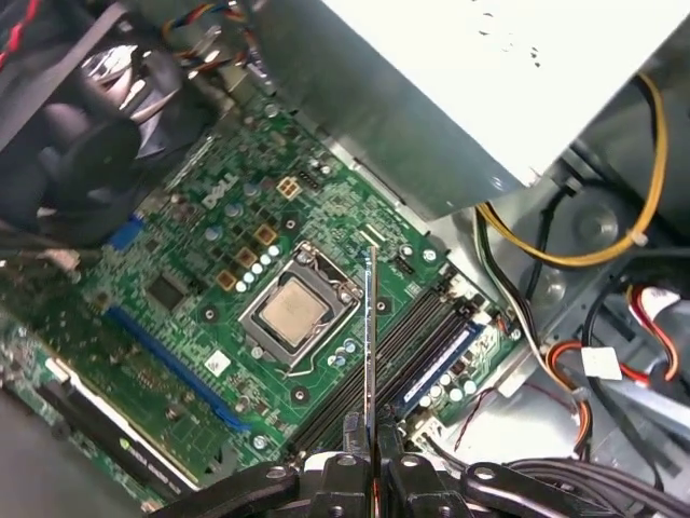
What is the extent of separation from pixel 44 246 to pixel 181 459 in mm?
111

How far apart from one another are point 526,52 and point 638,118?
0.418 ft

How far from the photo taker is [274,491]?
9.9 cm

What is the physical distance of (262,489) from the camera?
0.098 meters

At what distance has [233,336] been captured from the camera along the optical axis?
266mm

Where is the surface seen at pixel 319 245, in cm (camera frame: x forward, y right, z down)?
(26.5, -1.5, -1.2)

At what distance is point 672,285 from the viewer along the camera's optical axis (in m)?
0.205

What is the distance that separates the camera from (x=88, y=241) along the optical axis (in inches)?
7.77

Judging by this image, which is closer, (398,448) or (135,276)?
(398,448)

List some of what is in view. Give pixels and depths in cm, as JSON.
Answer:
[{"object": "processor socket", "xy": [289, 313], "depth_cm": 25.9}]

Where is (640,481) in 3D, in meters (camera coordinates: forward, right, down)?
(0.201, 0.141, 0.103)

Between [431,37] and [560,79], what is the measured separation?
0.127 feet

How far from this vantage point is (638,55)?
121mm

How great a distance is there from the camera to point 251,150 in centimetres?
26.4

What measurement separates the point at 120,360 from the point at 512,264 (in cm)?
23.8

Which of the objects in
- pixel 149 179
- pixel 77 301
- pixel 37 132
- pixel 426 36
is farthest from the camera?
pixel 77 301

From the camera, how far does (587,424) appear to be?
235 millimetres

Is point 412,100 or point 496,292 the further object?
point 496,292
